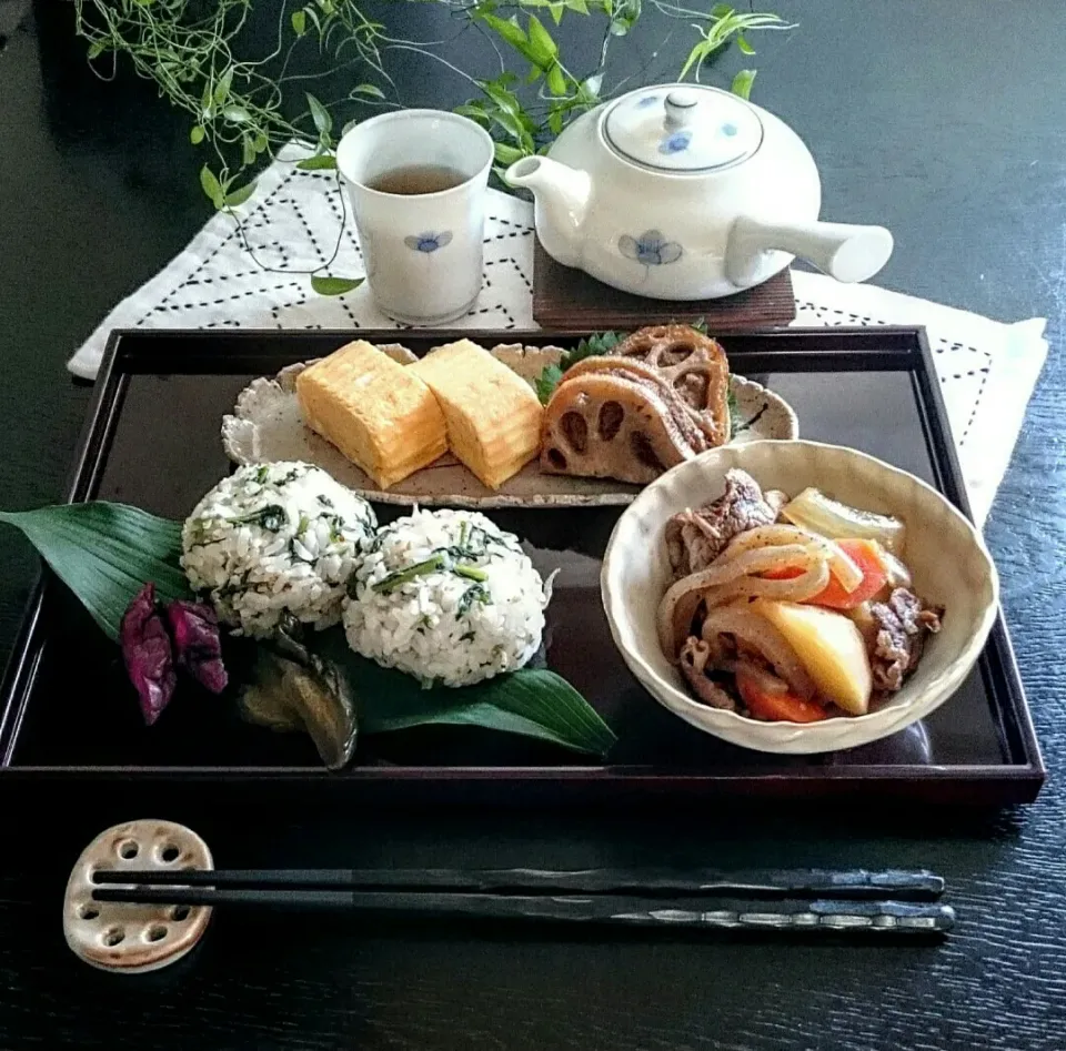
1. Sanity check: how long is the ceramic plate at x=449, y=477 really, in inches?
I'd guess 7.8 in.
2. Would you mind estimating how wide the speckled ceramic bowl is, in inches?
I'd put it at 4.7 in.
3. If you measured the white ceramic teapot with a tape, what would you get along its longest side, in inches?
Probably 5.5 in.
4. The white ceramic teapot is how far from the camera, in inches?
25.1 in, roughly.
